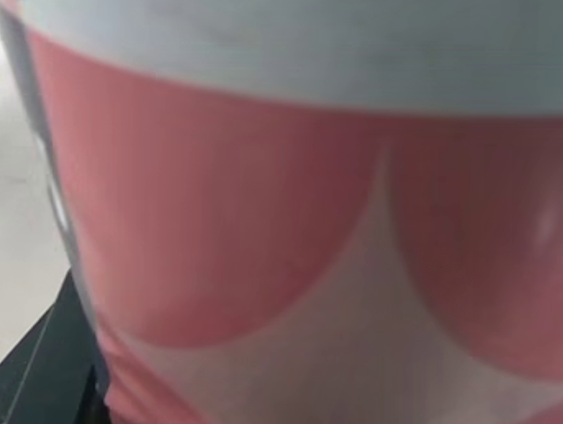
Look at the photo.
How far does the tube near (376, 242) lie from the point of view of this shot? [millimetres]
48 mm
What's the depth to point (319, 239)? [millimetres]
48 mm
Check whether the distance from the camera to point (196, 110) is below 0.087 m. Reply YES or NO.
YES
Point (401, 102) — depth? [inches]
1.7 in
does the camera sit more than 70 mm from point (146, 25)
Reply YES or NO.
NO
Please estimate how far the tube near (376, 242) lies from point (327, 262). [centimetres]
0.4 cm
